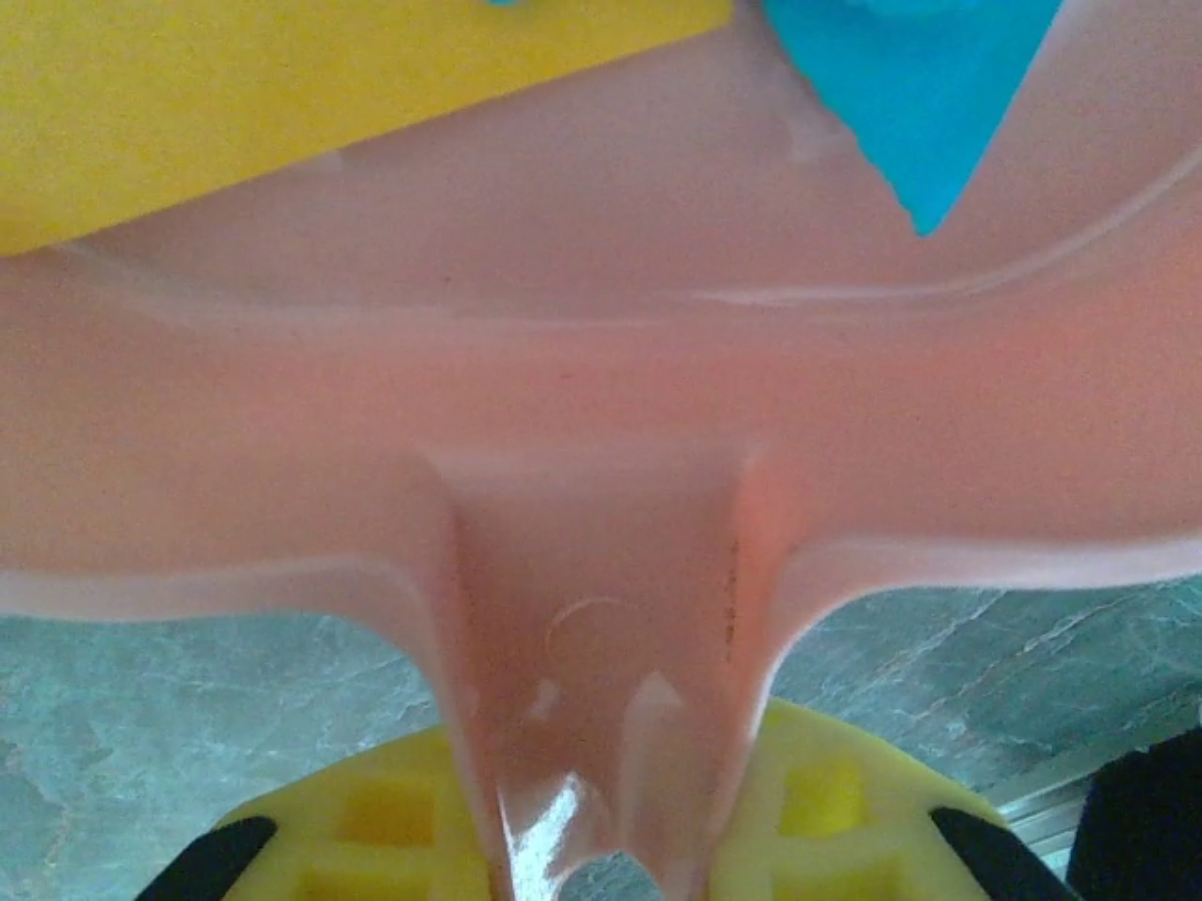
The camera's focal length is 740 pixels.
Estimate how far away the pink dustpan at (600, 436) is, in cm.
7.4
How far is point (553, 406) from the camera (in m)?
0.065
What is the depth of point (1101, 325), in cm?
6.5
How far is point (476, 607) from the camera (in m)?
0.063
